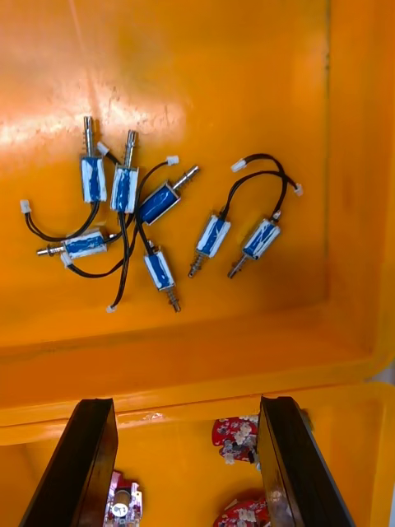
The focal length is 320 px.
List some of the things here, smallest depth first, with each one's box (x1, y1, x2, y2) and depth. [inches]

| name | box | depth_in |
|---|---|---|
| blue solenoid | [81, 116, 107, 203] | 8.1 |
| blue solenoid | [110, 130, 138, 213] | 8.2 |
| blue solenoid | [139, 166, 200, 226] | 8.5 |
| blue solenoid | [188, 214, 231, 277] | 8.8 |
| blue solenoid | [227, 219, 281, 278] | 8.9 |
| blue solenoid | [47, 229, 107, 266] | 8.9 |
| blue solenoid | [144, 240, 181, 312] | 9.2 |
| orange plastic bin | [0, 383, 395, 527] | 12.8 |

